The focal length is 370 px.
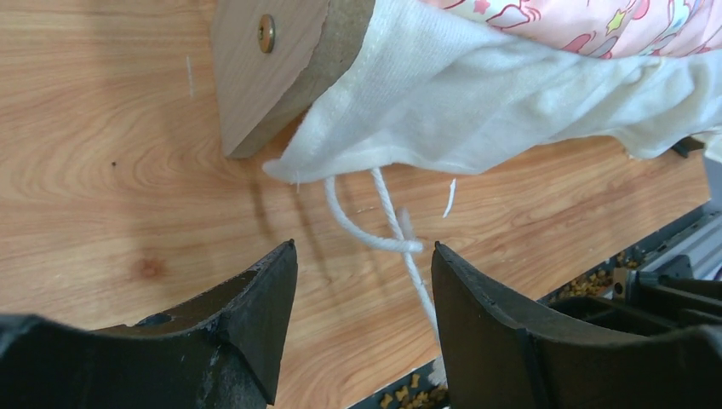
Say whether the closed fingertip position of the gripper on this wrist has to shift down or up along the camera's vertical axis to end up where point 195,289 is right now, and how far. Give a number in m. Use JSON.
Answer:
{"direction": "down", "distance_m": 0.025}

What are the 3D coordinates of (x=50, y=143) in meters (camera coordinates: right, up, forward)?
(-0.145, 0.029, 0.166)

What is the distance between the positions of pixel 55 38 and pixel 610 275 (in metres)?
0.533

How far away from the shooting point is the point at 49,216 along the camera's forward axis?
6.43 inches

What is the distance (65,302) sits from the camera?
16.4cm

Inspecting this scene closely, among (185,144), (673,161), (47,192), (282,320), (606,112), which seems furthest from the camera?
(673,161)

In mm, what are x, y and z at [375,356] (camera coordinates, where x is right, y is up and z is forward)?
(5, -98, 242)

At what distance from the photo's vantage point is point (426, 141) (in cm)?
19.5

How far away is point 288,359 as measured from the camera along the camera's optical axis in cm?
21.2

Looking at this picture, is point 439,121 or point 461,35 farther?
point 439,121

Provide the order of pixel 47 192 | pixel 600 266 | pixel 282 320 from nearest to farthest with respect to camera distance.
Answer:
pixel 282 320, pixel 47 192, pixel 600 266

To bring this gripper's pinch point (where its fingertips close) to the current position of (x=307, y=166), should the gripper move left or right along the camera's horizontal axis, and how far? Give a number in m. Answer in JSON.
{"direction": "left", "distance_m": 0.021}

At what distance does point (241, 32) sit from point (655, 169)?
54.8 cm

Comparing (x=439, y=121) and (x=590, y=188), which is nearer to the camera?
(x=439, y=121)

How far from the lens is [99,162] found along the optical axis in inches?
6.87

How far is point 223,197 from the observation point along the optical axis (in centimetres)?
20.3

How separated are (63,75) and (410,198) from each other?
0.208m

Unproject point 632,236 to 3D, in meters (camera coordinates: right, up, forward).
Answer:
(0.316, -0.034, 0.434)

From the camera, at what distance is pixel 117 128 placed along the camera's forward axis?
0.179 metres

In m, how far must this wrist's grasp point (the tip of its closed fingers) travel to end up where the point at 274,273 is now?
0.048

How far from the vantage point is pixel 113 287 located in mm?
173

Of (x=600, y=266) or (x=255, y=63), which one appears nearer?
(x=255, y=63)

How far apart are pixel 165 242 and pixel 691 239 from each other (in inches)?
26.43

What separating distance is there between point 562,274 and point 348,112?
0.317 m

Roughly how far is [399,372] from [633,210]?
37.5 cm

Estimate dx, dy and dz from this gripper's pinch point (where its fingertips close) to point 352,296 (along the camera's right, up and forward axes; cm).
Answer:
(-0.8, -3.9, 8.8)

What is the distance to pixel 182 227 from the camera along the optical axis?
0.625 ft
